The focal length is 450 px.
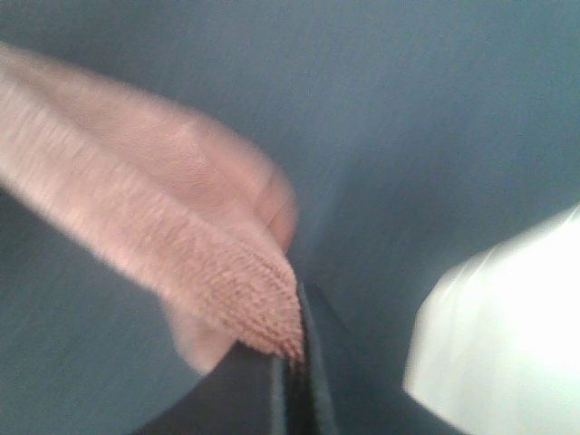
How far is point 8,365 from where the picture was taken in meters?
0.258

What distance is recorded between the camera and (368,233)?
0.298m

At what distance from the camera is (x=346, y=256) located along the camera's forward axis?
11.56 inches

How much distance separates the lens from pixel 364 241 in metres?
0.297

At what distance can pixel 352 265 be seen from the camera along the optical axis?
294 mm
